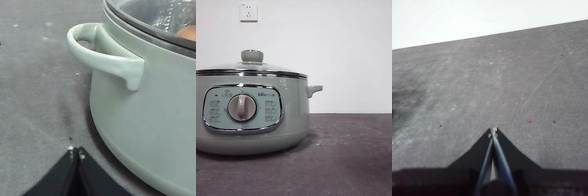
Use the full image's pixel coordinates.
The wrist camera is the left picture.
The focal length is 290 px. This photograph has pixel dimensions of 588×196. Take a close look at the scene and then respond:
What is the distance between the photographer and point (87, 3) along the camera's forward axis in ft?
2.26

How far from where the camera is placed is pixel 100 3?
27.44 inches

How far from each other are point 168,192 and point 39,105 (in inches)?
7.18

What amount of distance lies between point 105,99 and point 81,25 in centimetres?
6.4

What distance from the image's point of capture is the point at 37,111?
33.9 centimetres

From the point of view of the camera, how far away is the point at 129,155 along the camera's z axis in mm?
240

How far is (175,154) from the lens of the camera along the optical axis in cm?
20.8

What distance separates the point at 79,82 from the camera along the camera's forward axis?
39.7cm

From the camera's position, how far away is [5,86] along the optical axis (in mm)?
377

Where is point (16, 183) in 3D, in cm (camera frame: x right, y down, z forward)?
(-7.0, 7.4, 25.2)

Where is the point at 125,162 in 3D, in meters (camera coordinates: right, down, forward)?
(0.023, 0.054, 0.249)

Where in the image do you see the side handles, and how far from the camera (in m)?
[107, 58], 0.194 m

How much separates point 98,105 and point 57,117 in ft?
0.28

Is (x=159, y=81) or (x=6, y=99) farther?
(x=6, y=99)

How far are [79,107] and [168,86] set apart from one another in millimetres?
174

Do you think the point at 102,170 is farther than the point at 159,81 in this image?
No

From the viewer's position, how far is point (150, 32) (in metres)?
0.19

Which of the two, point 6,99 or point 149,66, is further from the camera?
point 6,99
